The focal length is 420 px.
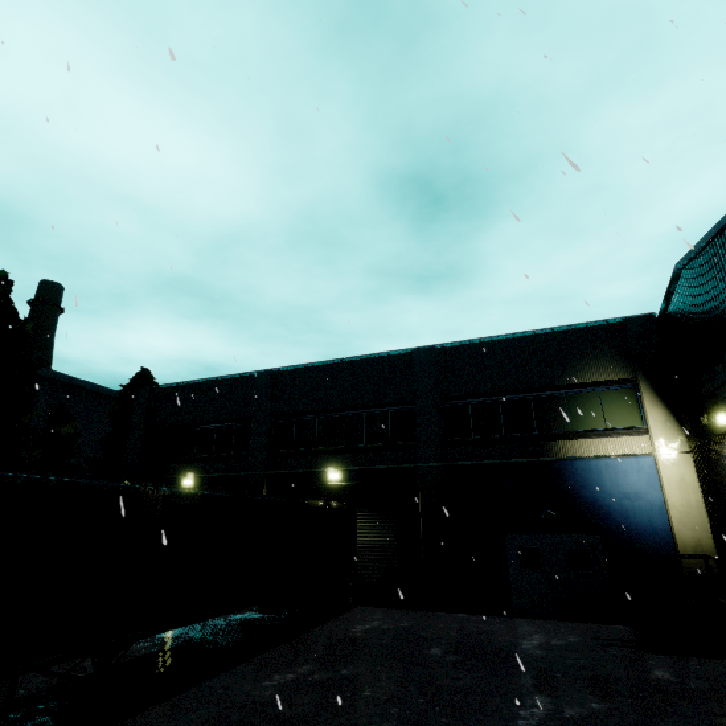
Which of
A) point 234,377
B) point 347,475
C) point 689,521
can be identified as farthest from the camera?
point 234,377

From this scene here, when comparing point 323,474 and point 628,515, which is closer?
point 628,515

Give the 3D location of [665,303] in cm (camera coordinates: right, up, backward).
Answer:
(1033, 197, -1491)

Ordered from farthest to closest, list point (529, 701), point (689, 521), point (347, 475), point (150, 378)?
point (150, 378), point (347, 475), point (689, 521), point (529, 701)

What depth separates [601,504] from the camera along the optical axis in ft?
47.3

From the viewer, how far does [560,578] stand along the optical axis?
14167mm

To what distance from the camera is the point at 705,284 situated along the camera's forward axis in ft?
40.0

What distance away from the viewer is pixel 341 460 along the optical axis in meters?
18.1

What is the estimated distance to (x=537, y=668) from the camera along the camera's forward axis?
356 inches

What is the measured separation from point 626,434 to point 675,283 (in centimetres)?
520

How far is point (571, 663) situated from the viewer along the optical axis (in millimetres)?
9419

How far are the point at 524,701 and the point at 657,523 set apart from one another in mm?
9221

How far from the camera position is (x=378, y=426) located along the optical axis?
18.2 meters

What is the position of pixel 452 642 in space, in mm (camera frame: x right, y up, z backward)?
(2336, -7419, -11008)

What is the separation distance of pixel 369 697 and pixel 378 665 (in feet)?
5.94

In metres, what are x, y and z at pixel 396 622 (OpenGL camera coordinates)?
(1.00, -8.27, -13.17)

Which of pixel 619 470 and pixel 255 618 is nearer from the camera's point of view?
pixel 255 618

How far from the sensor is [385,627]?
1249 centimetres

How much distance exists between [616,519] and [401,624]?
25.9ft

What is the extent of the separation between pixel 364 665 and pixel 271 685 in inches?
86.0

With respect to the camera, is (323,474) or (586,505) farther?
(323,474)

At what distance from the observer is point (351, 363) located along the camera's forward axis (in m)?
19.6

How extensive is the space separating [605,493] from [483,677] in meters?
8.54
